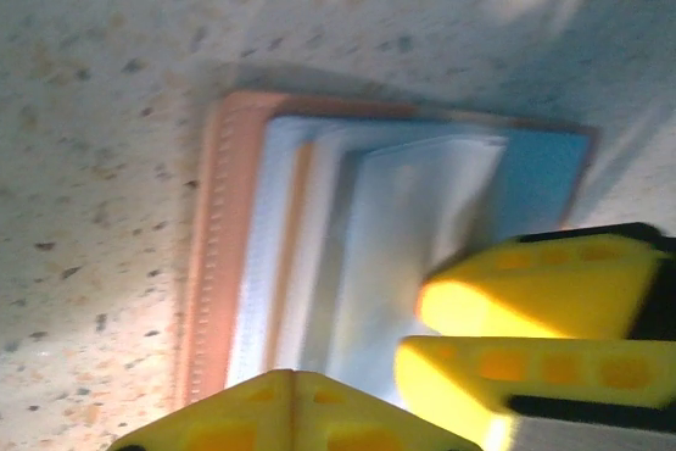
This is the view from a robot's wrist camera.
Prompt: Measure the sideways offset of the wallet at column 263, row 238 from the jaws. Reply in plain English.
Response: Looks like 7 mm left.

Prompt: Along the tool's up/down axis, how far is the wallet at column 263, row 238 from the gripper's pointing line? Reply in plain English.
Response: 19 mm up in the tool frame.

Prompt: Along the gripper's pointing direction, how far is the fingertip plane from the wallet at column 263, row 238? Reply in plain English.
Response: Around 30 mm to go.

